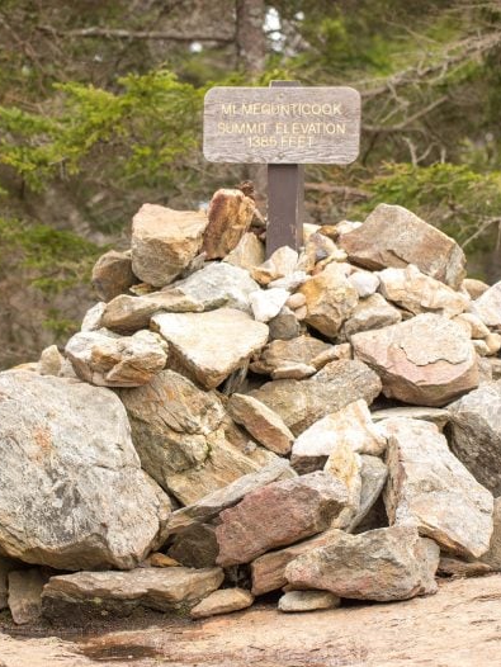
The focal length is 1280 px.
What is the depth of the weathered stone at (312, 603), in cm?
720.3
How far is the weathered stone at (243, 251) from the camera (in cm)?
963.3
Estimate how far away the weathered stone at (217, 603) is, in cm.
746.5
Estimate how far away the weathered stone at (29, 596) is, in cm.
779.3
